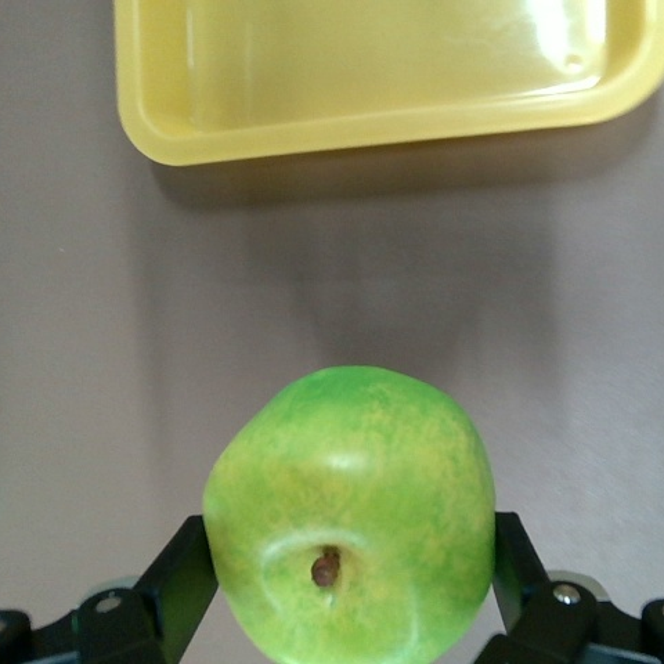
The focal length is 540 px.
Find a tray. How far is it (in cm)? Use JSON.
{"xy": [224, 79], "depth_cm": 28.7}
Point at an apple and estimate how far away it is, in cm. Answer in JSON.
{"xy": [350, 497], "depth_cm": 11.3}
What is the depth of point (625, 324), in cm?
24.7
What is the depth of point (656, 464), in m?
0.244
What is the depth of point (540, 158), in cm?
25.4
